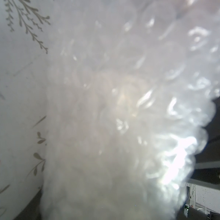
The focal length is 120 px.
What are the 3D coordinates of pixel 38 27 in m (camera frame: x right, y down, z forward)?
(-0.050, -0.054, 0.082)

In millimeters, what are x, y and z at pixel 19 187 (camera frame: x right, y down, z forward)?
(-61, 49, 80)

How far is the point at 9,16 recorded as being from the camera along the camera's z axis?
6.9 centimetres

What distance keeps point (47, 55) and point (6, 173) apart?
7.9 centimetres

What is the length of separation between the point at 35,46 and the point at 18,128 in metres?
0.053

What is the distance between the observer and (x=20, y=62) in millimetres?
76

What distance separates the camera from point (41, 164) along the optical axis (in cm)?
9.2

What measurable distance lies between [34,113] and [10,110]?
15 mm

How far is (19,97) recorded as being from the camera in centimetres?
7.9

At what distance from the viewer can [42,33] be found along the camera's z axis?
8.6cm

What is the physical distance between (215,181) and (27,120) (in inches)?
5.94

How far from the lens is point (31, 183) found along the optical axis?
8.6 cm

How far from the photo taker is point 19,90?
0.078 meters

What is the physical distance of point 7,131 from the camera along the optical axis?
0.243 ft
